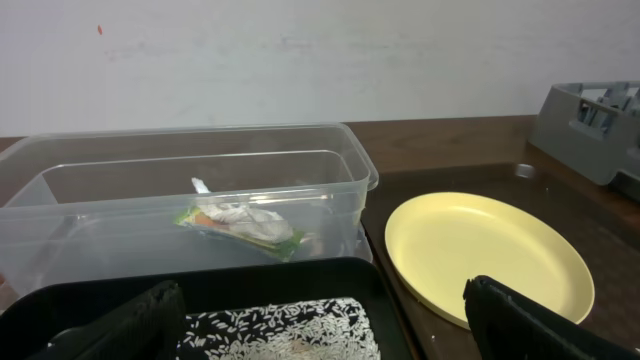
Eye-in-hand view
checking depth order, the spot at [219, 252] or the spot at [388, 88] nearer the camera? Reply in plain English. -> The closer one is the spot at [219, 252].
What's the length of the vector from the spot at [219, 252] to the spot at [37, 76]? Reply in plain English. -> 47.0 cm or so.
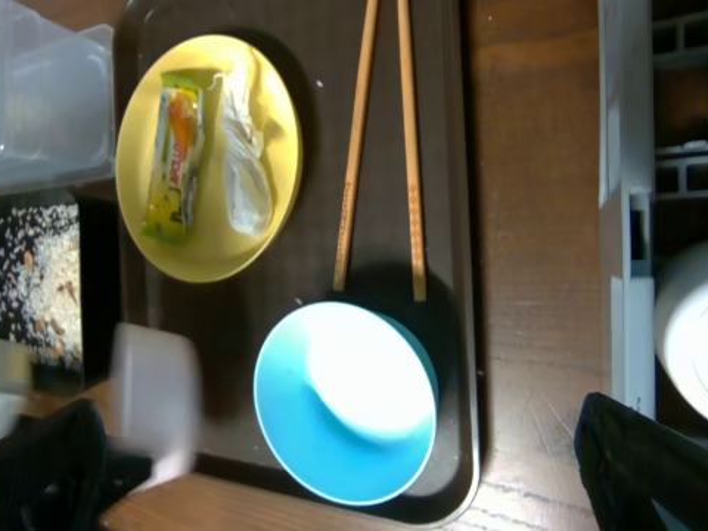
checking depth order, the spot at [602, 369] or the spot at [53, 372] nearer the camera? Reply in plain English. -> The closer one is the spot at [602, 369].
What's the length of the vector from the spot at [273, 279] to the spot at [602, 369]? Reply in plain English. -> 21.8 cm or so.
